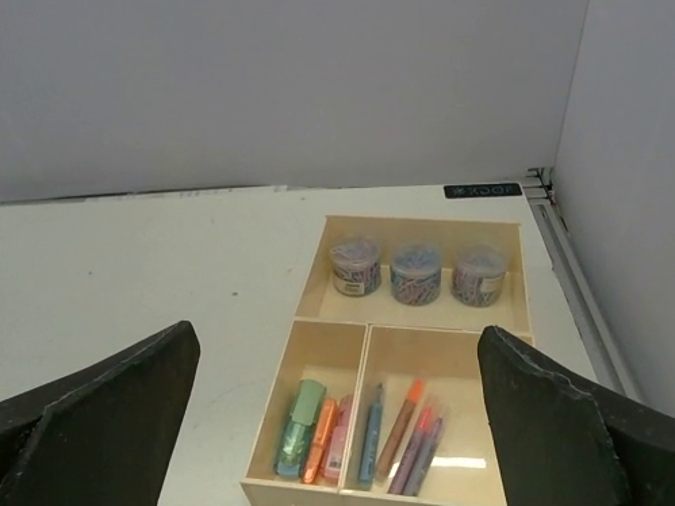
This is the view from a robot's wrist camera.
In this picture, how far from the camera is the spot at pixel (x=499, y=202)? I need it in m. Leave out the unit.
0.740
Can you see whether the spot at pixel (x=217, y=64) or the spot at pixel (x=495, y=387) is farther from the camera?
spot at pixel (x=217, y=64)
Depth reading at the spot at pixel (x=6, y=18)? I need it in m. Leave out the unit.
0.708
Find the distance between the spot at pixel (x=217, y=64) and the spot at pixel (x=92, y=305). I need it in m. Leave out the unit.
0.356
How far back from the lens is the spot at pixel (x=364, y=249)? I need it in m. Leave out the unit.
0.605
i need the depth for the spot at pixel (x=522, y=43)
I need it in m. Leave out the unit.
0.694
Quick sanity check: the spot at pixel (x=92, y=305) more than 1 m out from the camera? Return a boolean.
false
